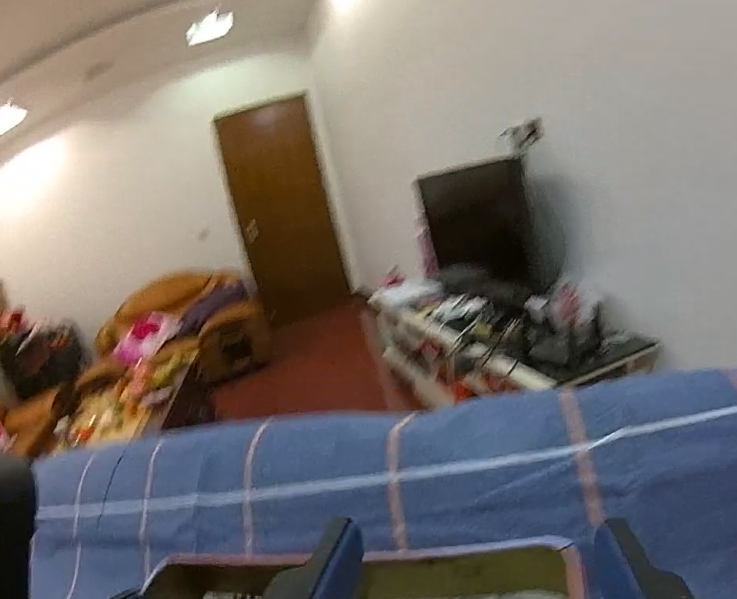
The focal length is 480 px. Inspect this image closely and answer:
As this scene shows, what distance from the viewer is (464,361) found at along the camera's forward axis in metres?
1.437

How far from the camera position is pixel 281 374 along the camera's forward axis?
3.172 metres

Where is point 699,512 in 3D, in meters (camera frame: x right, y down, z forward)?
(0.137, 0.085, 0.151)

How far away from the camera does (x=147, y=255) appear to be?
3.991 metres

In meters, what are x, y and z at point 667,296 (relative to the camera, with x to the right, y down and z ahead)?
(0.742, -0.036, 1.043)

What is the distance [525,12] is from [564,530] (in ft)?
5.099

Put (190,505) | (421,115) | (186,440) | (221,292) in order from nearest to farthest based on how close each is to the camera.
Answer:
1. (190,505)
2. (186,440)
3. (421,115)
4. (221,292)

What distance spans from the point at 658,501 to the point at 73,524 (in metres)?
0.391

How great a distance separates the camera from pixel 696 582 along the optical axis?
0.445 ft

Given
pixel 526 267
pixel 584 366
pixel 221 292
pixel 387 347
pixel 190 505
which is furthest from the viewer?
pixel 221 292

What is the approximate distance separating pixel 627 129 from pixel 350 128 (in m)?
2.652

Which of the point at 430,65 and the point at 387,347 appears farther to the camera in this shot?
the point at 387,347

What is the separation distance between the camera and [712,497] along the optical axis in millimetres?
151

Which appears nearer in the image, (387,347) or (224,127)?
(387,347)

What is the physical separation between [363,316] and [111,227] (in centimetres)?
247.9

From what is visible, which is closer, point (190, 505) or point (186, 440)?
point (190, 505)

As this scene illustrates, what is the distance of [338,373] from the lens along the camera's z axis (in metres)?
2.891

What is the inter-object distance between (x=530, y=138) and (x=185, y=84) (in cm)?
369.3

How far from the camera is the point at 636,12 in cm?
87.6

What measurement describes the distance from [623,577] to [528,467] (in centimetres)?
12.2

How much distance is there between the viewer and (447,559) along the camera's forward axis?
0.533 ft

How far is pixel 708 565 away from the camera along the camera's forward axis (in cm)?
13.8

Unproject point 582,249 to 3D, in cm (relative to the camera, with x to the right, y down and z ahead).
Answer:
(63.1, -17.1, 134.2)
